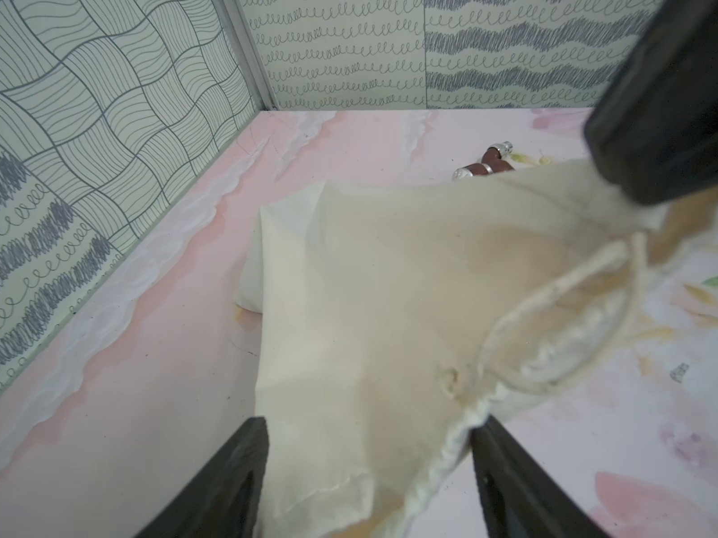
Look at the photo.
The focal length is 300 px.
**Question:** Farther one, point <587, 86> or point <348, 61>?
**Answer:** point <348, 61>

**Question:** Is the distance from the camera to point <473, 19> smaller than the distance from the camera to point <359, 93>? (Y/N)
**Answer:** Y

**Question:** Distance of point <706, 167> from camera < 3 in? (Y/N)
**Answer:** Y

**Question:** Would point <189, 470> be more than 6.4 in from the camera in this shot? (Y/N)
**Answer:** Y

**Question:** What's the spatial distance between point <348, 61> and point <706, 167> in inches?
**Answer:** 24.1

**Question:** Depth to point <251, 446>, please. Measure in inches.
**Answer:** 3.4

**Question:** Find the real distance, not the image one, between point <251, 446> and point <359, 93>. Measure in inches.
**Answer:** 24.5

